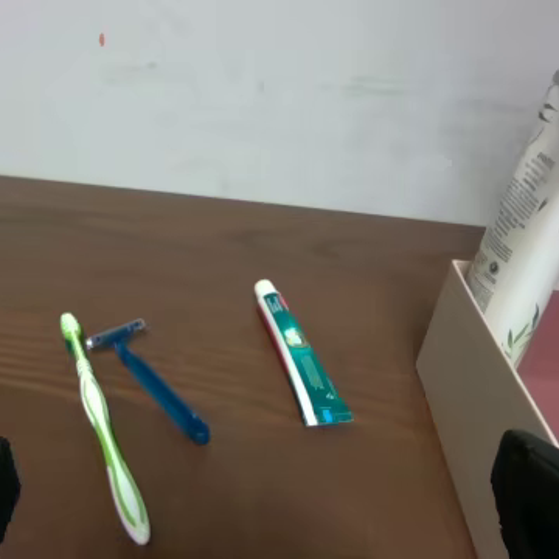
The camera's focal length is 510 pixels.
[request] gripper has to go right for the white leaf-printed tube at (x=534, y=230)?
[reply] Yes.
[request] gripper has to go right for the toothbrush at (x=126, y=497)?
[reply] No.
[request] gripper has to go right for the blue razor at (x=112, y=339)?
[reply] No.
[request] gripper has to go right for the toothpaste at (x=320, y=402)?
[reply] Yes.
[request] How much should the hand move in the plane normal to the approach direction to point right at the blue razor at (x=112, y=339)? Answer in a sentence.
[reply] Move 9.5 cm to the left and 12.9 cm down.
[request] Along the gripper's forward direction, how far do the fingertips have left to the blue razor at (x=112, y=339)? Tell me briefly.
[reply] Something like 24.1 cm.
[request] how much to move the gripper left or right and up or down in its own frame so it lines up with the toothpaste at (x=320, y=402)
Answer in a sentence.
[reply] Aligning the claw with the toothpaste at (x=320, y=402) in gripper coordinates takes 5.0 cm to the right and 14.1 cm down.
